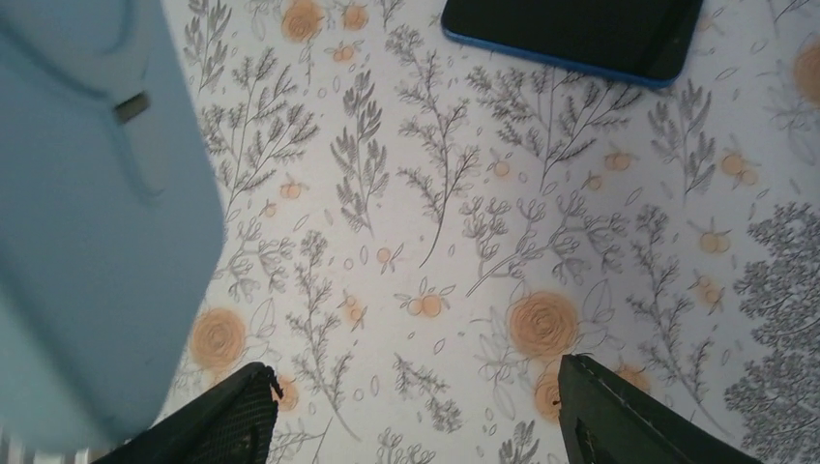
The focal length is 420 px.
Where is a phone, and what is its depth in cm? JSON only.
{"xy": [613, 39], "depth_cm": 24.6}
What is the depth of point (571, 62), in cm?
24.8
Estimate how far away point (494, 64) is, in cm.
26.3
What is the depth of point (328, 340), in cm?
25.5
